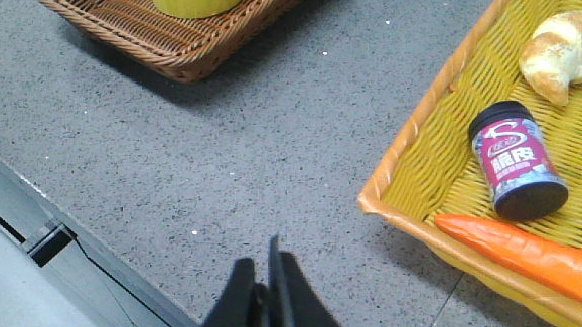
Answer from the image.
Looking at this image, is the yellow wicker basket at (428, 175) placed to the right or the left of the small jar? left
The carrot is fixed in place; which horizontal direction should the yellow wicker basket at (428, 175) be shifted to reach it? right
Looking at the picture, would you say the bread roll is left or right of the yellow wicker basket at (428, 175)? right
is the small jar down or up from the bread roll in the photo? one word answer down
